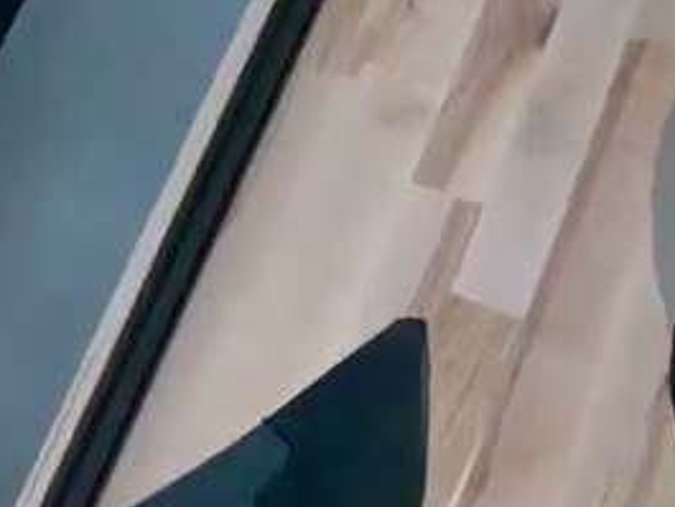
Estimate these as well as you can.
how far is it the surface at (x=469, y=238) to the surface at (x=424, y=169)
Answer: Around 0.049 meters.
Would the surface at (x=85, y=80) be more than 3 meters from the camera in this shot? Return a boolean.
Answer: False
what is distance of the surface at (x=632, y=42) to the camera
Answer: Around 0.445 meters.
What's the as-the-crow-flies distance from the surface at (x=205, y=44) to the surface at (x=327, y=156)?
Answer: Around 1.069 meters.
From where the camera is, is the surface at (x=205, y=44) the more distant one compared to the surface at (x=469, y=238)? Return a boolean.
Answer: True
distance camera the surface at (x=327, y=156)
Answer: Around 0.483 meters.
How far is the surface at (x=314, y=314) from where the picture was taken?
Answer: Around 0.464 meters.
